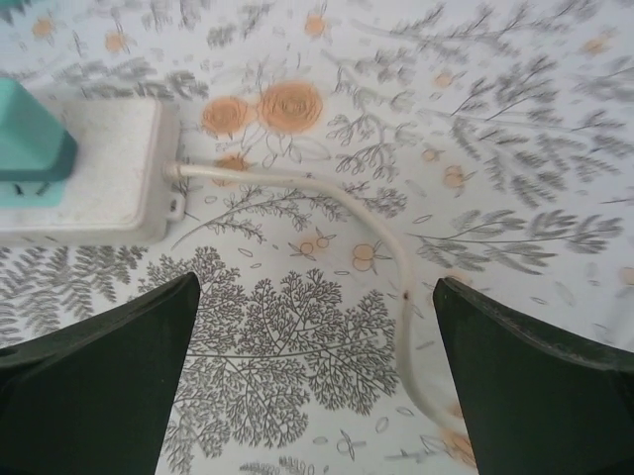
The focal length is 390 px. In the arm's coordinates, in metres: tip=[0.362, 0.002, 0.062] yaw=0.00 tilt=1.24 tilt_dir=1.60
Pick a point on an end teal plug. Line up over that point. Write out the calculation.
End teal plug: at (38, 148)
Spot straight below the gripper: (323, 311)
Offset right in the picture ≈ -0.126 m
Offset up in the picture ≈ 0.063 m
Picture right, in the arm's axes = (cos(yaw), sin(yaw)) = (cos(0.00), sin(0.00)) = (1.000, 0.000)
Picture up, in the arm's axes = (-sin(yaw), cos(yaw)) = (0.000, 1.000)
Move = offset right · picture right + offset up · picture up = -0.126 · (1.000, 0.000) + 0.063 · (0.000, 1.000) = (-0.126, 0.063) m
Target = tip + move = (0.362, 0.002) + (-0.126, 0.063) = (0.236, 0.065) m
Distance to move = √((-0.126)² + 0.063²) = 0.141 m
Lined up before moving (within 0.02 m)? 0.141 ≥ 0.02, so no
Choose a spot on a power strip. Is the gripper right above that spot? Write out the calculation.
Power strip: at (115, 200)
Spot straight below the gripper: (323, 311)
Offset right in the picture ≈ -0.101 m
Offset up in the picture ≈ 0.049 m
Picture right, in the arm's axes = (cos(yaw), sin(yaw)) = (cos(0.00), sin(0.00)) = (1.000, 0.000)
Picture up, in the arm's axes = (-sin(yaw), cos(yaw)) = (0.000, 1.000)
Move = offset right · picture right + offset up · picture up = -0.101 · (1.000, 0.000) + 0.049 · (0.000, 1.000) = (-0.101, 0.049) m
Target = tip + move = (0.362, 0.002) + (-0.101, 0.049) = (0.261, 0.051) m
Distance to move = √((-0.101)² + 0.049²) = 0.112 m
Lined up (within 0.02 m)? 0.112 ≥ 0.02, so no
